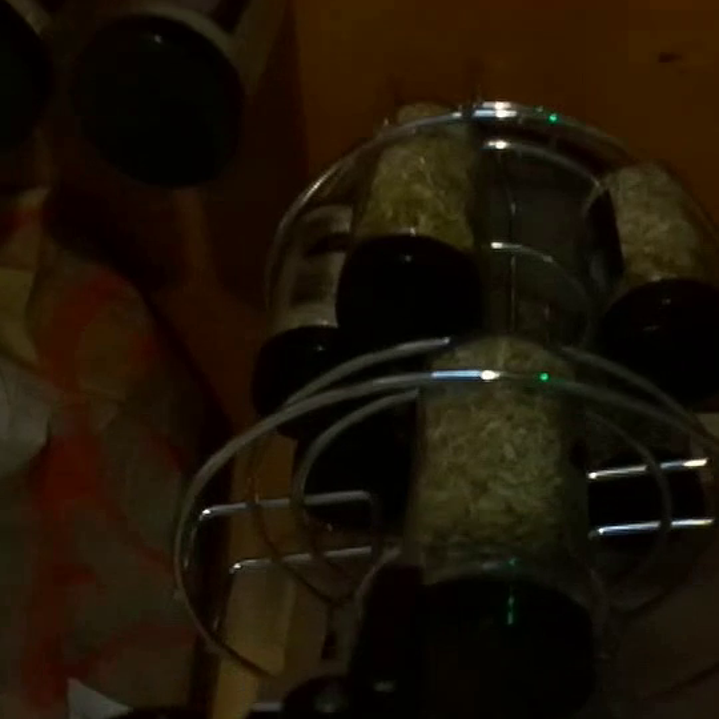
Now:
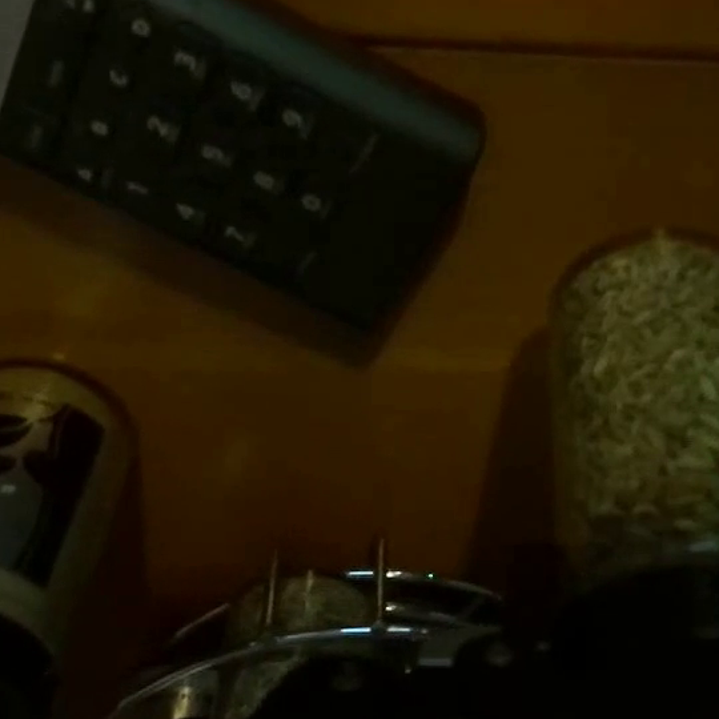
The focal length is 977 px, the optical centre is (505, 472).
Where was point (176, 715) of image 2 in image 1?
[335, 229]
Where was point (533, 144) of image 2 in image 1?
out of view
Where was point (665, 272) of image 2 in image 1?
out of view
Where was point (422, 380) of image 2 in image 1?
out of view
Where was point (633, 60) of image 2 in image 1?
out of view
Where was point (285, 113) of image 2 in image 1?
out of view
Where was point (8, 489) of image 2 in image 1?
out of view
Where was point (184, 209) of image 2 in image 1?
out of view
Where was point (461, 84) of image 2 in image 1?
out of view
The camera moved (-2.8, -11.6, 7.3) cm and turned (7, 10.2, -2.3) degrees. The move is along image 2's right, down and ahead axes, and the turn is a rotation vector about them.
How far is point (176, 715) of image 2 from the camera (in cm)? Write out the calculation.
Same point in image 1: (335, 229)
Lens distortion: small
With the camera's turn undone = (335, 229) rotated by (-7, -10.2, 2.3) degrees = (162, 334)
Parallax in y = 334 - 715 = -381 px
Pixels from centre = 334 - 472 = -138 px
Depth = (focal length · move down - pixels from centre · move ahead) / parallax = (977 · (-11.6) - (-138) · 7.3) / (-381) = (-11333.2 - (-1007.4)) / (-381) = -10325.8 / (-381) = 27.1 cm
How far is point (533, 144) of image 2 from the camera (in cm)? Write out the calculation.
Same point in image 1: out of view, so can't triangulate
Depth ≈ 21.2 cm
